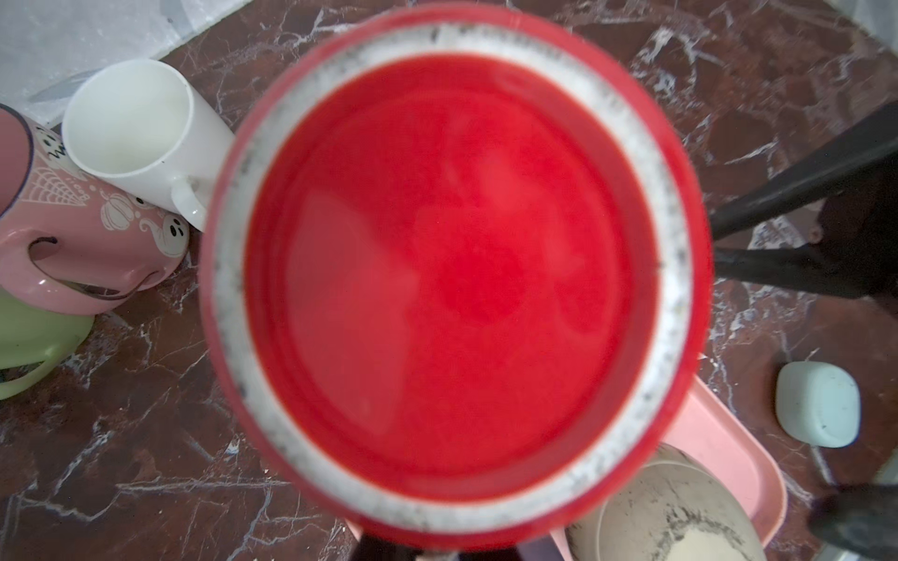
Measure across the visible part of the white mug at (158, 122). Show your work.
True span ≈ 8.0 cm
Endpoints: (124, 189), (182, 76)
Span in the image = √((182 − 124)² + (189 − 76)²) = 127 px
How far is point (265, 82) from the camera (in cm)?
32.8
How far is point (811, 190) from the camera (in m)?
0.104
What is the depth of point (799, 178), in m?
0.106
